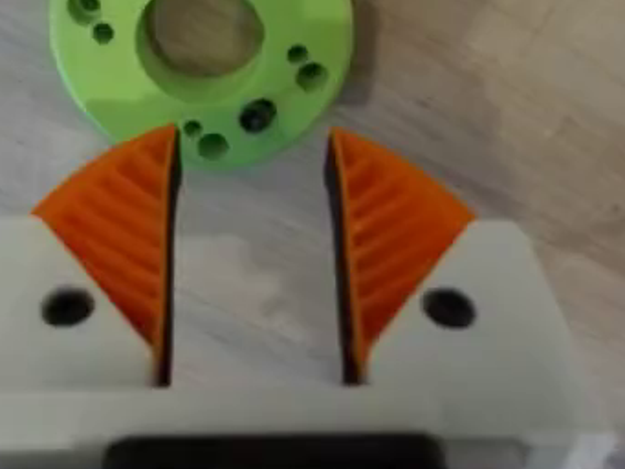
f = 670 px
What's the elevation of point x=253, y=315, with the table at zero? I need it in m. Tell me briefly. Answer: Relative to the table, the height of point x=253, y=315 is 0.000 meters.
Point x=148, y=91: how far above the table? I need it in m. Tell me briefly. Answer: Point x=148, y=91 is 0.019 meters above the table.
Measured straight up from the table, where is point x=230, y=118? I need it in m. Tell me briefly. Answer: Relative to the table, the height of point x=230, y=118 is 0.019 meters.
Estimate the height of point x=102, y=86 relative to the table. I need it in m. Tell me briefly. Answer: Relative to the table, the height of point x=102, y=86 is 0.019 meters.
